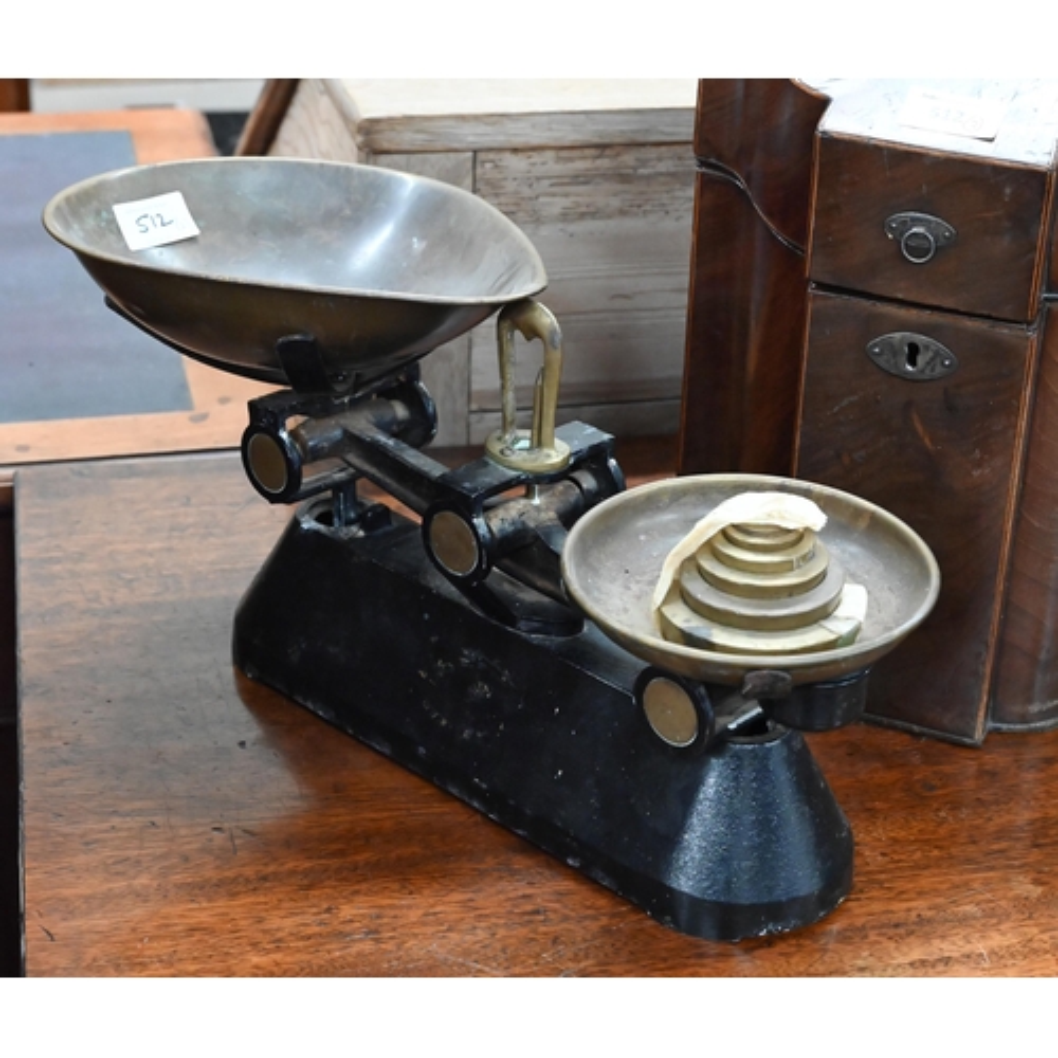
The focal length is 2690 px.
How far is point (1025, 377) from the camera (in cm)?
133.8
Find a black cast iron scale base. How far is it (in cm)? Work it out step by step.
Position in the image: (544, 733)
Edge pixels: (261, 576), (841, 898)
Size in pixels = √((841 - 261)² + (898 - 576)²) = 663 px
Actual size ≈ 32.6 cm
Depth = focal length · actual size / size in pixels = 2690 · 32.6 / 663 = 132.3 cm
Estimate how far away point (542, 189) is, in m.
1.647
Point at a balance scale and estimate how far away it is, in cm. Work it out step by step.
Position in the image: (496, 546)
Edge pixels: (140, 172), (838, 902)
Size in pixels = √((838 - 140)² + (902 - 172)²) = 1010 px
Actual size ≈ 50.0 cm
Depth = focal length · actual size / size in pixels = 2690 · 50.0 / 1010 = 133.2 cm
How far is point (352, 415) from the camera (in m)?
1.399
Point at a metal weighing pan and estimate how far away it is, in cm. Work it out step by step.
Position in the image: (299, 261)
Edge pixels: (49, 231), (544, 278)
Size in pixels = √((544 - 49)² + (278 - 231)²) = 497 px
Actual size ≈ 26.1 cm
Depth = focal length · actual size / size in pixels = 2690 · 26.1 / 497 = 141.3 cm
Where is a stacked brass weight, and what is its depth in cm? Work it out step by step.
Position in the image: (762, 595)
Edge pixels: (669, 595), (864, 595)
Size in pixels = 864 - 669 = 195 px
Actual size ≈ 8.9 cm
Depth = focal length · actual size / size in pixels = 2690 · 8.9 / 195 = 122.8 cm
